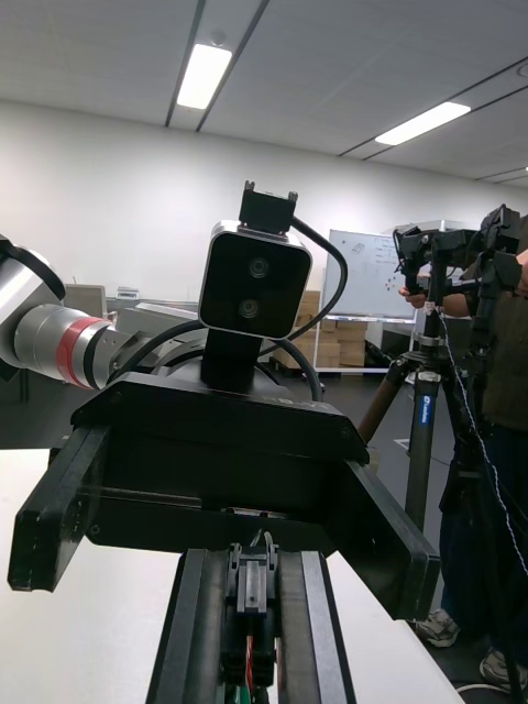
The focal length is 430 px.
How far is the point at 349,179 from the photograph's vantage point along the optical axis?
5.146 metres

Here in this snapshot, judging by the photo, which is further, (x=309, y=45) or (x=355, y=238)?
(x=355, y=238)

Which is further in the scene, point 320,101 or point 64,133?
point 64,133

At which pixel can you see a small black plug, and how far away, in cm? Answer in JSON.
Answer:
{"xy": [251, 606], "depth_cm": 8.1}

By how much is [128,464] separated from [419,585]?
10.7 centimetres

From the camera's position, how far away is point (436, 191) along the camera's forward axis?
214.44 inches

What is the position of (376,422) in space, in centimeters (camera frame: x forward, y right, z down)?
(106.9, 29.4, 17.3)

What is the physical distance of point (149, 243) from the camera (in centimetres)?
455.4

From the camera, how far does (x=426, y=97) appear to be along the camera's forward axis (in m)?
3.650

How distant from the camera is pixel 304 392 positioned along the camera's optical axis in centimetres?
431.7

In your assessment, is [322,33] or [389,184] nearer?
[322,33]

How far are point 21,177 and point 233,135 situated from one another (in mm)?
2223

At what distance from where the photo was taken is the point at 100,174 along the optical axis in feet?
14.374

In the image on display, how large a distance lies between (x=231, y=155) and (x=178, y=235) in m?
1.099

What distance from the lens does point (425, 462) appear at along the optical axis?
88.3cm

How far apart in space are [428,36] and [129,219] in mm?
3050

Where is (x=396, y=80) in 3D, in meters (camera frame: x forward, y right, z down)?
(3.422, 1.109, -2.180)

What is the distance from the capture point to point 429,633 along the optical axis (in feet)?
4.762
